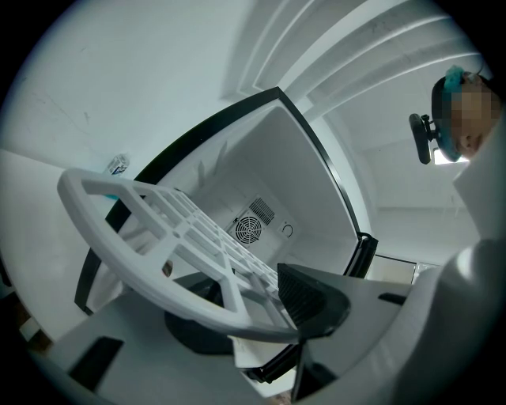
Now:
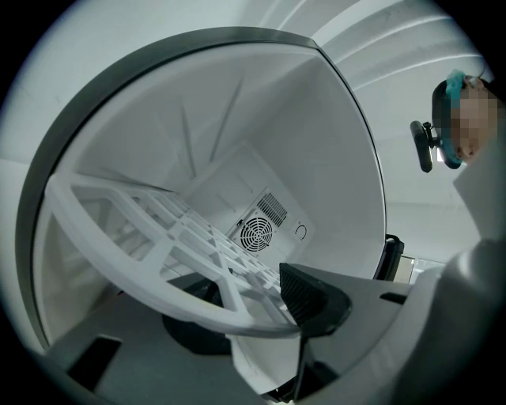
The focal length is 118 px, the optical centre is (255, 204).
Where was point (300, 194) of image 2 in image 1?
[284, 199]
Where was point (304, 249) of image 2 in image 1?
[291, 245]
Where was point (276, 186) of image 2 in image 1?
[265, 192]
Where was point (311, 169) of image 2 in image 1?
[287, 180]
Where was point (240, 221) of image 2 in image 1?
[236, 218]
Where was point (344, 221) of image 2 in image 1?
[320, 220]
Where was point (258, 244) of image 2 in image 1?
[250, 237]
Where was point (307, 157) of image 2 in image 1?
[282, 171]
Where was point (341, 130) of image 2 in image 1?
[300, 153]
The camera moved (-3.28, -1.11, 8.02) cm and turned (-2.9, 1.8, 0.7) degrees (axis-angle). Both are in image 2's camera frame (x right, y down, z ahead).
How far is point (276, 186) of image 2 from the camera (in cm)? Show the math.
Same point in image 1: (265, 192)
Lens distortion: small
Corrected for the turn = (265, 192) rotated by (2.9, -1.8, -0.7) degrees = (261, 186)
Parallax in x = 261 - 276 = -15 px
Pixels from centre = 261 - 255 = 6 px
Depth = (focal length · move right - pixels from centre · move ahead) / parallax = (118 · (-3.28) - 6 · 8.02) / (-15) = (-387.04 - 48.12) / (-15) = -435.16 / (-15) = 29.0 cm
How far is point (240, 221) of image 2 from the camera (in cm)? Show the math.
Same point in image 1: (236, 218)
Lens distortion: small
Corrected for the turn = (236, 218) rotated by (2.9, -1.8, -0.7) degrees = (232, 212)
Parallax in y = 212 - 221 = -9 px, too small to triangulate
Depth by eye ≈ 25.1 cm
